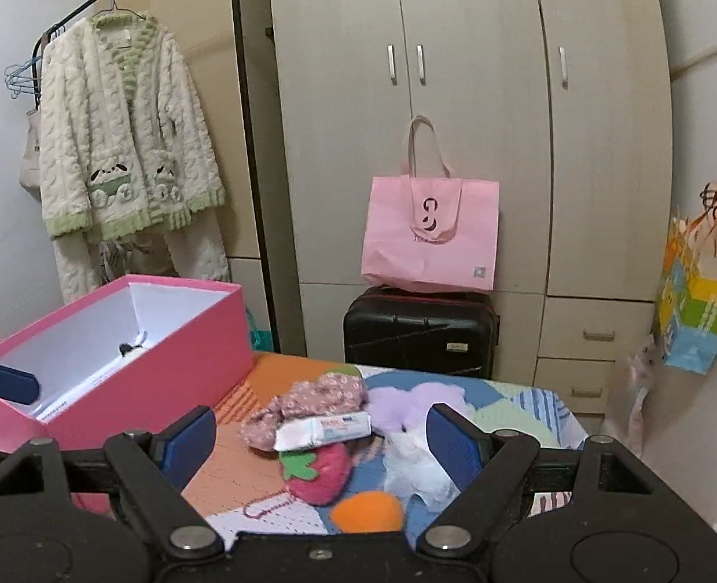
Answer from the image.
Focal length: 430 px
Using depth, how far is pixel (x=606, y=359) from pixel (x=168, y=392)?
46.8 inches.
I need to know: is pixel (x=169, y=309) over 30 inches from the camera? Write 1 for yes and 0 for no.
0
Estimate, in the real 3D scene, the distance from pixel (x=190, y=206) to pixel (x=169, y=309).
30.1 inches.
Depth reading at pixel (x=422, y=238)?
39.8 inches.
